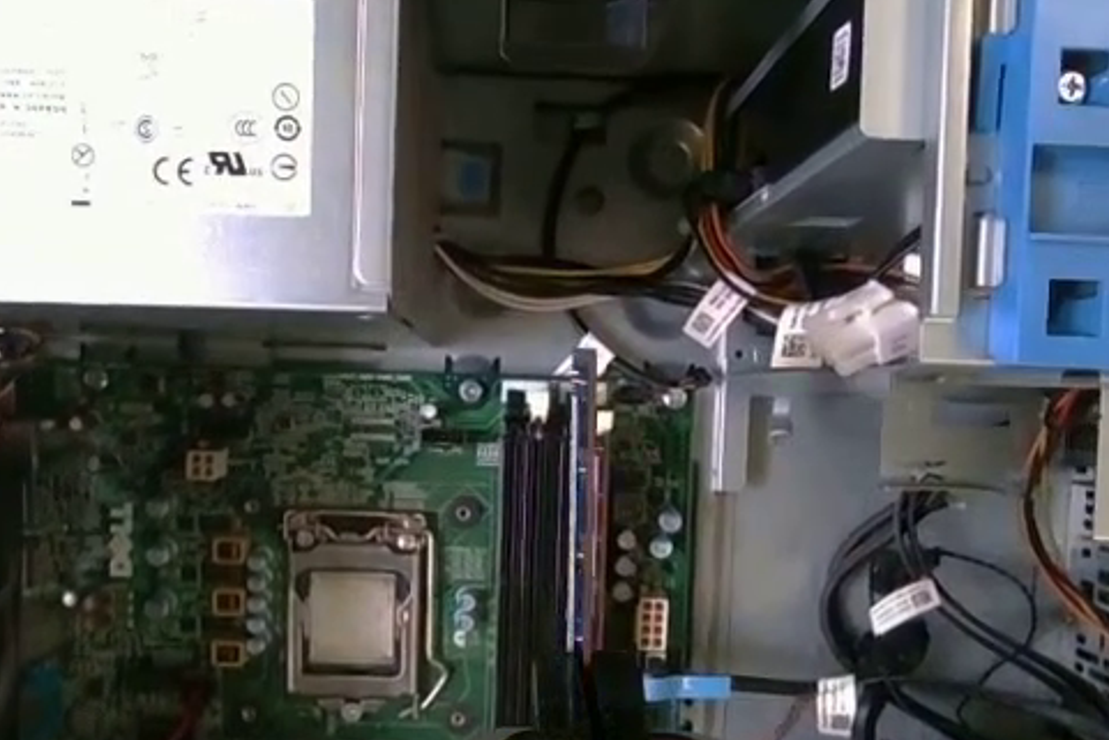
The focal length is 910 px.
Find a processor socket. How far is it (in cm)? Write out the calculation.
Location: (363, 579)
Edges: (359, 512), (359, 697)
Apparent size = 697 − 512 = 185 px
Real size ≈ 6.6 cm
Depth = focal length × real size ÷ apparent size = 910 × 6.6 ÷ 185 = 32.5 cm
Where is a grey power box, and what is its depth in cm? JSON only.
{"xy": [86, 95], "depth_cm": 17.5}
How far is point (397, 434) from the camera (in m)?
0.323
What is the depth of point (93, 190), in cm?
17.6
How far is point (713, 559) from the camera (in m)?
0.342
